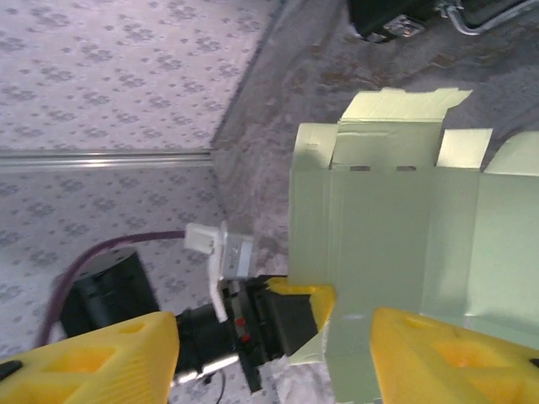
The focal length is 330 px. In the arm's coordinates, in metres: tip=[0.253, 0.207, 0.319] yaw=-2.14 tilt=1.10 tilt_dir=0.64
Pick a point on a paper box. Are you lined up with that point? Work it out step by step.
Paper box: at (399, 222)
Spot straight below the gripper: right of the image
Error right in the image ≈ -0.128 m
Error up in the image ≈ -0.012 m
Image right, in the arm's axes = (cos(yaw), sin(yaw)) = (cos(-2.14), sin(-2.14)) = (-0.539, -0.842)
Image up, in the arm's axes = (-sin(yaw), cos(yaw)) = (0.842, -0.539)
Move = error right × image right + error up × image up = -0.128 × (-0.539, -0.842) + (-0.012) × (0.842, -0.539) = (0.059, 0.114) m
Target = tip + move = (0.253, 0.207) + (0.059, 0.114) = (0.312, 0.321) m
Distance to move = √(0.059² + 0.114²) = 0.128 m
Lined up (within 0.02 m)? 0.128 ≥ 0.02, so no
